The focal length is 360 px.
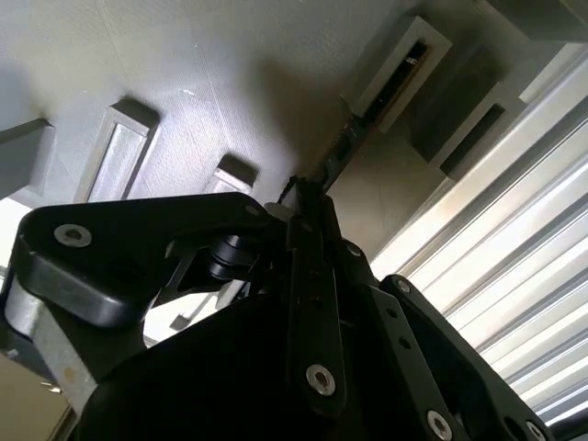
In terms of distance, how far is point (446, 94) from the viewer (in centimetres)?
14.4

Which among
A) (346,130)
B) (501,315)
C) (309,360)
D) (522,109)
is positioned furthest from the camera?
(501,315)

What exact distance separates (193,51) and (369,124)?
0.239 ft

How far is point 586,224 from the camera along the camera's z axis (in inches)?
7.01

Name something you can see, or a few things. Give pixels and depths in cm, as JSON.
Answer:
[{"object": "grey fixture plate", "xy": [212, 74], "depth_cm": 14.2}]

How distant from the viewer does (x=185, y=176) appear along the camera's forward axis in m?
0.162

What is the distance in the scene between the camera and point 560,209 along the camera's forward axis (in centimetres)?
17.4

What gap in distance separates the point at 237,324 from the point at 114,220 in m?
0.036

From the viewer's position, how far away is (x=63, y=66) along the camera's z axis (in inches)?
5.54

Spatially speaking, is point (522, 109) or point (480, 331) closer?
point (522, 109)

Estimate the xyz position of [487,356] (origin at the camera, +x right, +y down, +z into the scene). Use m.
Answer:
(0.121, 0.086, 0.225)

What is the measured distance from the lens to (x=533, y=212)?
176 mm

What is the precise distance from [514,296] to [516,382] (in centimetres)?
7.7

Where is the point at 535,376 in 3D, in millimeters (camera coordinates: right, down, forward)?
(157, 101, 233)

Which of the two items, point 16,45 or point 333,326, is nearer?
point 333,326

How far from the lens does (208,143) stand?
0.508ft

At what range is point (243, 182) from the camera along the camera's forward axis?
0.155m

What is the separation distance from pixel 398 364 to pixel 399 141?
10.5 centimetres
